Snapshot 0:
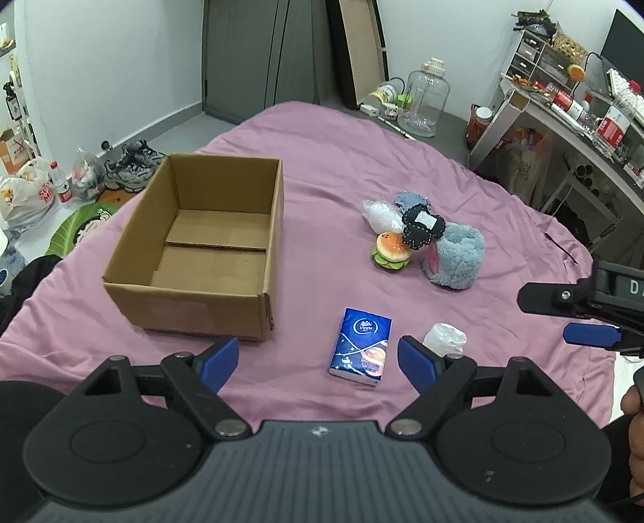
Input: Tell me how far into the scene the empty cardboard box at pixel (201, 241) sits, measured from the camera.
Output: 0.363 meters
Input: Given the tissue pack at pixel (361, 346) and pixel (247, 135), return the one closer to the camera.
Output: the tissue pack at pixel (361, 346)
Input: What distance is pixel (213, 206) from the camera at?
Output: 0.393 meters
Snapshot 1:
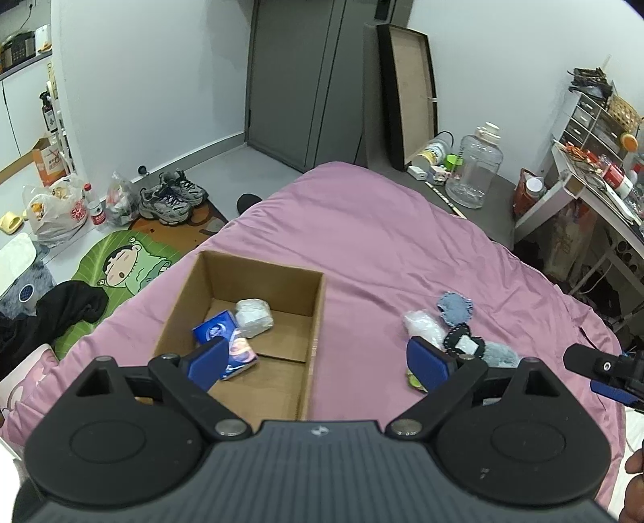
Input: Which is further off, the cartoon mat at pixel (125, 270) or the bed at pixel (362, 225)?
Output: the cartoon mat
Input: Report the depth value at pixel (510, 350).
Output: 0.323 meters
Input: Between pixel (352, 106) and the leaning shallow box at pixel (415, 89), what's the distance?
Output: 0.378 meters
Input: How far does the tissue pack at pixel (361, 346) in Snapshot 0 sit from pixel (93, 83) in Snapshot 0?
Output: 1.380 meters
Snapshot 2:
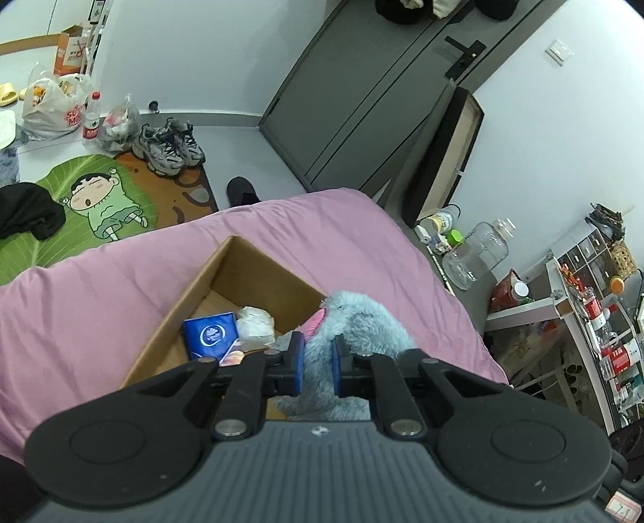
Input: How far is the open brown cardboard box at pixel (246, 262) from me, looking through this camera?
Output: 0.294 meters
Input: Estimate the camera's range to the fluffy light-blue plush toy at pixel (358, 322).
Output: 0.156 meters
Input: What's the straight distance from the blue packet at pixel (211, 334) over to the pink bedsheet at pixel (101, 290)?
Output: 0.129 meters
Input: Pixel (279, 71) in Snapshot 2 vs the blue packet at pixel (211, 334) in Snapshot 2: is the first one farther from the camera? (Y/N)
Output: Y
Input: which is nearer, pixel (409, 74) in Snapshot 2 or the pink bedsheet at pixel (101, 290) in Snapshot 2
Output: the pink bedsheet at pixel (101, 290) in Snapshot 2
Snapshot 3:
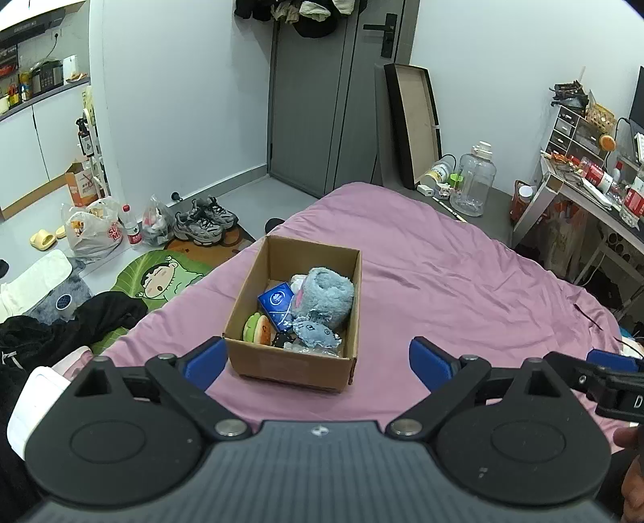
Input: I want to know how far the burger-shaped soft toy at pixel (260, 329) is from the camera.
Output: 0.382 meters
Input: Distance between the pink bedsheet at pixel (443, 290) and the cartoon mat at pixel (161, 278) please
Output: 1.030 meters
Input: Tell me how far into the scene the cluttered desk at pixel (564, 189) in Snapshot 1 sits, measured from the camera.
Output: 0.431 meters
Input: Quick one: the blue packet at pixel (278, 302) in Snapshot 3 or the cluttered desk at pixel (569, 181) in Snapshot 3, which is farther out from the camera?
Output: the cluttered desk
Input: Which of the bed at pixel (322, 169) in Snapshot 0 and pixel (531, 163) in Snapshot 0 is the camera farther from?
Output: pixel (531, 163) in Snapshot 0
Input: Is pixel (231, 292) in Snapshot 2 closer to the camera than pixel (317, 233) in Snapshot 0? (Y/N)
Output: Y
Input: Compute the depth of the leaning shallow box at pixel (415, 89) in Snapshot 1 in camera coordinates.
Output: 0.783 meters
